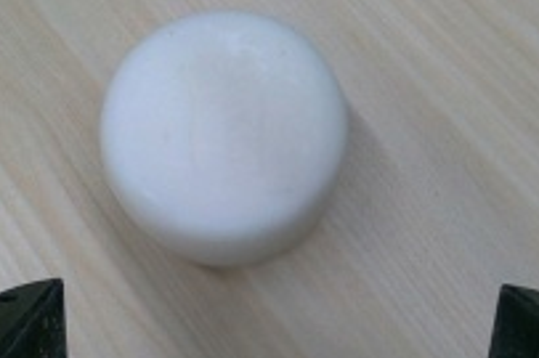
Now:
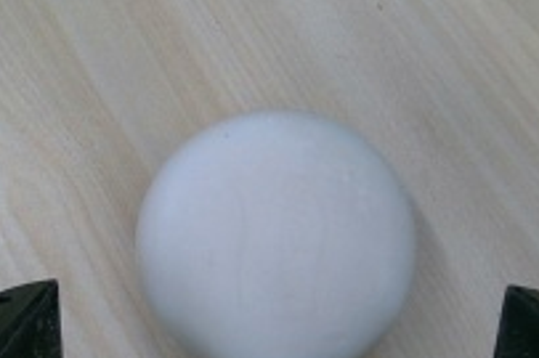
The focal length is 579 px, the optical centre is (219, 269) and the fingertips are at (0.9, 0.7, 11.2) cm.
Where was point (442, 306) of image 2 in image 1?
[384, 192]
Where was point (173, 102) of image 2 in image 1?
[127, 38]
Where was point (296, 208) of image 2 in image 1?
[235, 86]
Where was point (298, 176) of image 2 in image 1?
[236, 59]
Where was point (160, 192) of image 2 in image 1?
[115, 99]
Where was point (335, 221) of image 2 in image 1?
[271, 94]
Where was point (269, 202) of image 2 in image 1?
[212, 84]
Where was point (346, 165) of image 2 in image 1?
[276, 47]
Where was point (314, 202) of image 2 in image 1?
[251, 80]
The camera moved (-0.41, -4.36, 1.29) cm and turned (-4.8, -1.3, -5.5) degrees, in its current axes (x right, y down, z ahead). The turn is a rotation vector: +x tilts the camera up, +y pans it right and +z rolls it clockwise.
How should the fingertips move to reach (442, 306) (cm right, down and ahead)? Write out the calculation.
In image 1: (384, 192)
Lens distortion: small
Corrected for the turn = (384, 192) rotated by (4.8, 1.3, 5.5) degrees = (410, 159)
Shift in y = 159 - 306 = -147 px
Pixels from centre = 159 - 269 = -110 px
Depth = (focal length * move down - pixels from centre * move ahead) / shift = (579 * (-4.36) - (-110) * 1.29) / (-147) = (-2524.44 - (-141.9)) / (-147) = -2382.54 / (-147) = 16.2 cm
Right of the camera = (x - centre x) * depth / focal length = (442 - 219) * 16.2 / 579 = 6.2 cm
Down from the camera = (y - centre y) * depth / focal length = (306 - 269) * 16.2 / 579 = 1.0 cm
From the fingertips = (right, down, depth) - fingertips = (6.2, 1.0, 16.2) - (0.9, 0.7, 11.2) = (5.3, 0.3, 5.0) cm
Between the fingers? no
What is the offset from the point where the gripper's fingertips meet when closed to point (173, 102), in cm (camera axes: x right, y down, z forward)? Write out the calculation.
In image 1: (127, 38)
Lens distortion: small
Corrected for the turn = (127, 38) rotated by (4.8, 1.3, 5.5) degrees = (163, -27)
Shift in y = -27 - 102 = -129 px
Pixels from centre = -27 - 269 = -296 px
Depth = (focal length * move down - pixels from centre * move ahead) / shift = (579 * (-4.36) - (-296) * 1.29) / (-129) = (-2524.44 - (-381.84)) / (-129) = -2142.6 / (-129) = 16.6 cm
Right of the camera = (x - centre x) * depth / focal length = (173 - 219) * 16.6 / 579 = -1.3 cm
Down from the camera = (y - centre y) * depth / focal length = (102 - 269) * 16.6 / 579 = -4.8 cm
From the fingertips = (right, down, depth) - fingertips = (-1.3, -4.8, 16.6) - (0.9, 0.7, 11.2) = (-2.2, -5.5, 5.4) cm
Between the fingers? no
